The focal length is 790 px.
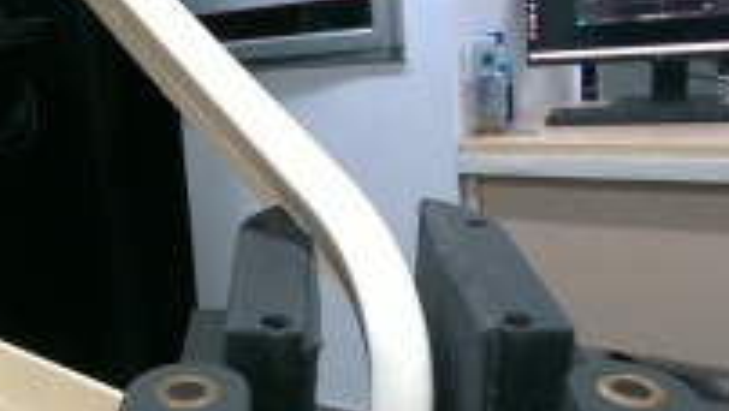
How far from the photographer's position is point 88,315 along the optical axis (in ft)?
5.861

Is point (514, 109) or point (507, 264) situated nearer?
point (507, 264)

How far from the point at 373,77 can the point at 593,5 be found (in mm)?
542

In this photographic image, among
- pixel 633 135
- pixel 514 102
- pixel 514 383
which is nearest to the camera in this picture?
pixel 514 383

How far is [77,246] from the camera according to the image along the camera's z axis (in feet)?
5.720

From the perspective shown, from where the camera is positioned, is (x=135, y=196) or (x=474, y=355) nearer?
(x=474, y=355)

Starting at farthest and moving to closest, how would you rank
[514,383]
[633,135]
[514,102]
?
[514,102], [633,135], [514,383]

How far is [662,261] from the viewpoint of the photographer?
1.467 m

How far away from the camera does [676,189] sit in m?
1.420

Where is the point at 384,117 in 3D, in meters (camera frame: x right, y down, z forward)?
(0.037, -0.184, 1.650)

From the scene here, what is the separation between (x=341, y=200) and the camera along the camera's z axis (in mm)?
96

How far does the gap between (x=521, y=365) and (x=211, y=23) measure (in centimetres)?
179.0

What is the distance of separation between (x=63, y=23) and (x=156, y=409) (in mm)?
1668

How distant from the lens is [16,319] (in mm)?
1638

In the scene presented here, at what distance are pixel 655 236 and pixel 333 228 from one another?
146.5 cm

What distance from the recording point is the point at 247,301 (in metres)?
0.082

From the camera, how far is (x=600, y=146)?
1497 mm

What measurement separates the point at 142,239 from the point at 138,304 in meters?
0.155

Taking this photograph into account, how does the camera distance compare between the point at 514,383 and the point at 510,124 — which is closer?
the point at 514,383

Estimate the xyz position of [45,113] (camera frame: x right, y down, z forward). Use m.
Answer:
(-0.688, -0.198, 1.634)

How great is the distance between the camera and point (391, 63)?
1.611m

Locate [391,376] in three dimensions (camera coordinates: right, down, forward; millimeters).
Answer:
(3, 19, 86)

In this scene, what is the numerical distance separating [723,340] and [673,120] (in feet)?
1.458
